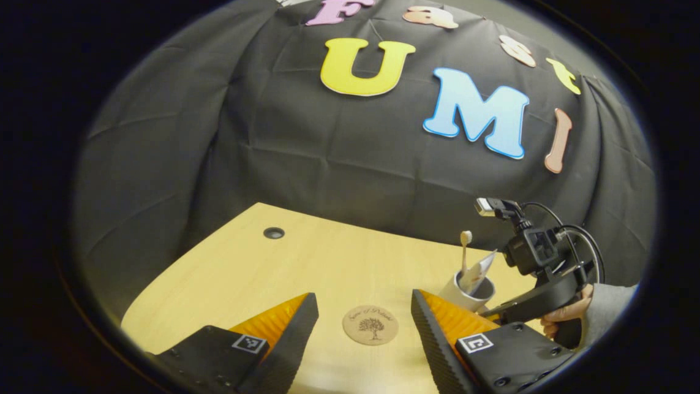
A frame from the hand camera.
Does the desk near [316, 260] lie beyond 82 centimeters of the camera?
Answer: No.
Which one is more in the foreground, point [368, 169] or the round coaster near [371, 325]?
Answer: The round coaster near [371, 325].
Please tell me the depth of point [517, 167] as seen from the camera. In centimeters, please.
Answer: Approx. 55.1 centimeters.
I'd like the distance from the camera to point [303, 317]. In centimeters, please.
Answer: Approx. 10.2 centimeters.
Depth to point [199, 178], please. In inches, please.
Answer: Approx. 29.7 inches.
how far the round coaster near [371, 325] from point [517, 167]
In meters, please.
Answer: Approx. 0.782 meters.
